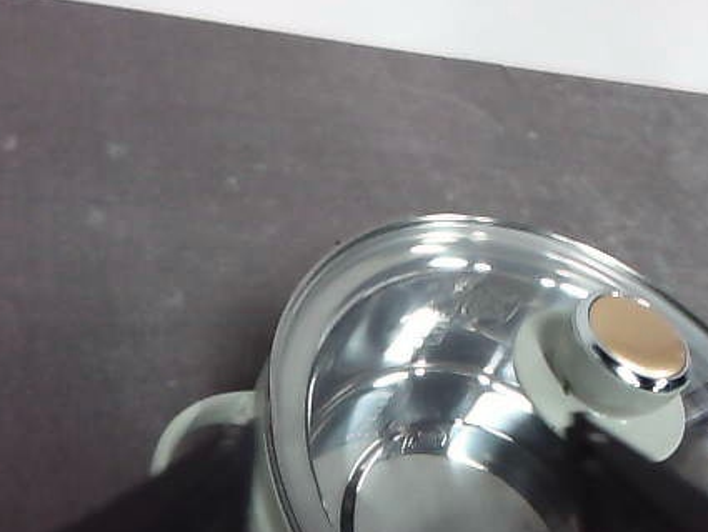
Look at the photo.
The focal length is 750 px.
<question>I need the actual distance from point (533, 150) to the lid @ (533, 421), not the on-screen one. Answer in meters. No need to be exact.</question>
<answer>0.50 m</answer>
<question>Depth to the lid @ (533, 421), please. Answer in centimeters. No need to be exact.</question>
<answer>27 cm</answer>
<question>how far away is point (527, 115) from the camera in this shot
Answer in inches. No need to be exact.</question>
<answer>31 in</answer>
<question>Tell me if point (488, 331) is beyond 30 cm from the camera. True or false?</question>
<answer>true</answer>
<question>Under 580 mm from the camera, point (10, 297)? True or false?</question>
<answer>true</answer>
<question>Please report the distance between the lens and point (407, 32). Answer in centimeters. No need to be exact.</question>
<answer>78 cm</answer>
